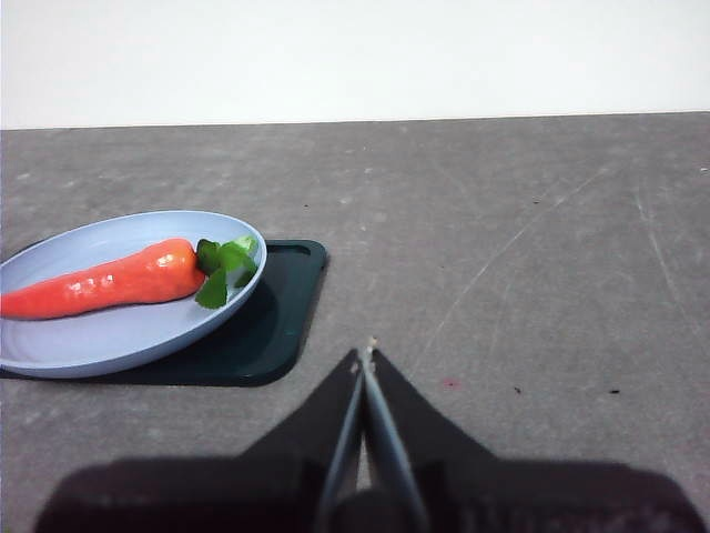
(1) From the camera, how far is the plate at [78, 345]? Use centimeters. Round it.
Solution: Approximately 32 cm.
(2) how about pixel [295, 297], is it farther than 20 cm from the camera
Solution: yes
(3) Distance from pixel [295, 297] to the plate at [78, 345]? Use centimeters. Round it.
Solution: It comes to 14 cm.
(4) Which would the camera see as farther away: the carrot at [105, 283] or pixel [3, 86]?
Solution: It would be pixel [3, 86].
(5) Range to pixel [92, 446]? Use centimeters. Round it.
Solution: I'd estimate 27 cm.
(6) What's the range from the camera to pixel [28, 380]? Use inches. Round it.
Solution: Its depth is about 12 in.
